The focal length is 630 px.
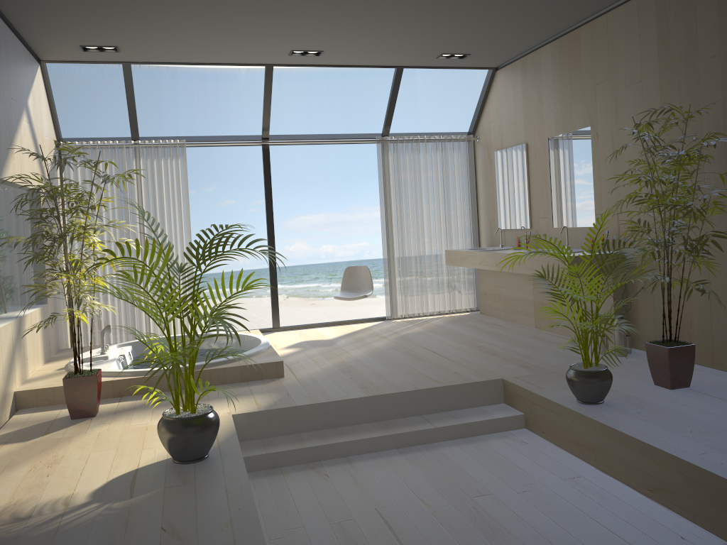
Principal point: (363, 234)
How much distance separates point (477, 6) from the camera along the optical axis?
4.88 m

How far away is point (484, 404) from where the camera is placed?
428cm

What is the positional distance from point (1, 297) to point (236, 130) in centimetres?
1310

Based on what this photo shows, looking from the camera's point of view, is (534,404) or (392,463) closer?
(392,463)

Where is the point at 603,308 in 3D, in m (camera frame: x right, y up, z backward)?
(1.97, -0.60, -5.15)

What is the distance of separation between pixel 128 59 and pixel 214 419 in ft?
12.9

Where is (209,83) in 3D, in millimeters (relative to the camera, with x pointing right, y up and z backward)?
(-4102, 4024, -16695)

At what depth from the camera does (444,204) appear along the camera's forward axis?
288 inches

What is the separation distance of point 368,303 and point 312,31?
12728 mm

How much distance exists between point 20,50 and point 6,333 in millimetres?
2295

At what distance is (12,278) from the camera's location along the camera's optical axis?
453 centimetres

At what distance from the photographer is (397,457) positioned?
145 inches

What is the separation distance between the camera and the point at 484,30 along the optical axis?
552cm

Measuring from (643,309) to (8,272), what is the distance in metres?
4.72

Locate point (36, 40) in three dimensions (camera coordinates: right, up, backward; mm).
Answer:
(-2644, 1575, -5082)

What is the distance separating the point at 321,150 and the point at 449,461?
14.3m

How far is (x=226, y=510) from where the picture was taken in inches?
98.7

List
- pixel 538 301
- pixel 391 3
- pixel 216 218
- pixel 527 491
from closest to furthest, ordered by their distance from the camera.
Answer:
pixel 527 491
pixel 391 3
pixel 538 301
pixel 216 218

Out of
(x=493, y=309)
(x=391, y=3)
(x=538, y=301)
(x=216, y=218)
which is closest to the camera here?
(x=391, y=3)

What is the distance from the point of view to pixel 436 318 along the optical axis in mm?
7142

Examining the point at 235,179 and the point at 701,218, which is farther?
the point at 235,179

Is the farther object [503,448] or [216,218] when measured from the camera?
[216,218]

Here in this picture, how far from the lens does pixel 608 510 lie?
2882 millimetres
